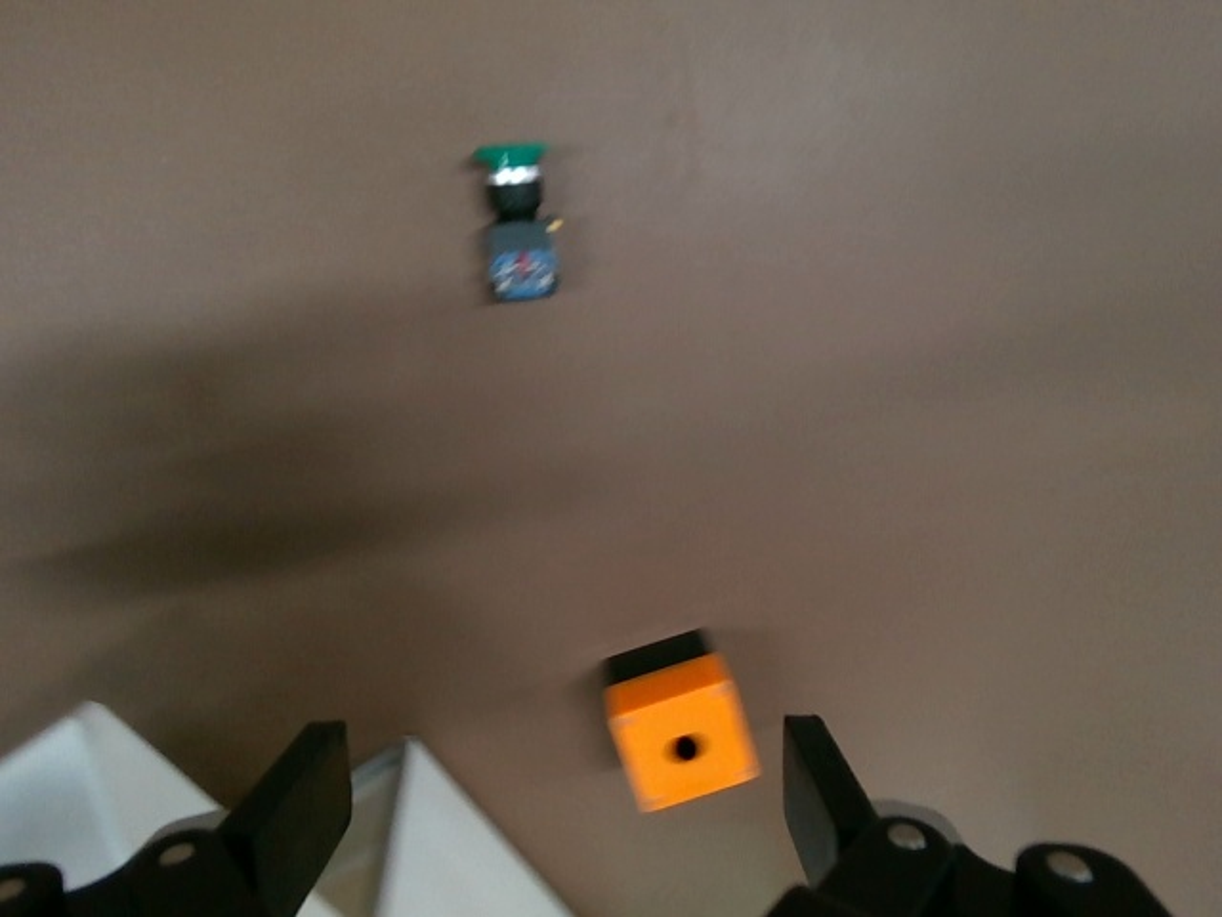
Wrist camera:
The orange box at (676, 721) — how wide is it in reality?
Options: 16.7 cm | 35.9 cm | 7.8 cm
7.8 cm
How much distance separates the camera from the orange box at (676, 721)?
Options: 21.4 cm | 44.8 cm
44.8 cm
